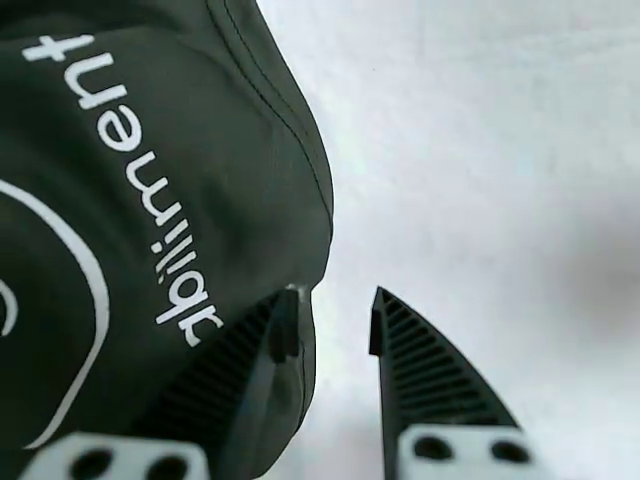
### Tell me the distance between the camera and the dark shirt seen at (129, 200). [centimetres] Digits only.
12.4

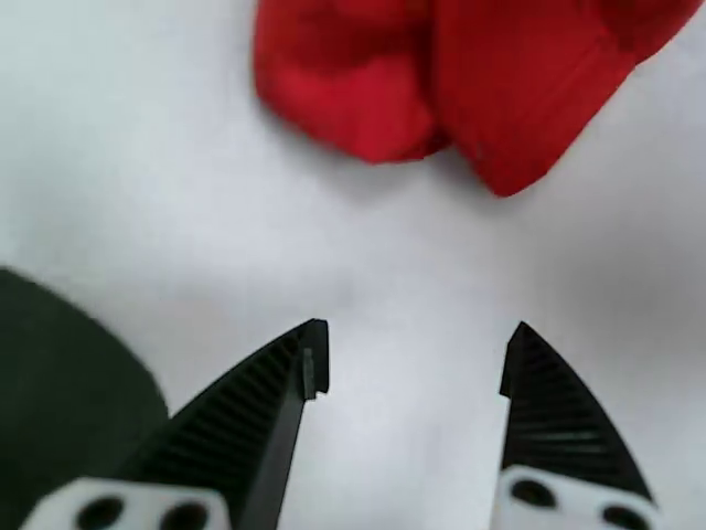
### Tell me the distance between the camera and the black shirt seen at (56, 364). [centimetres] Digits only.
17.2

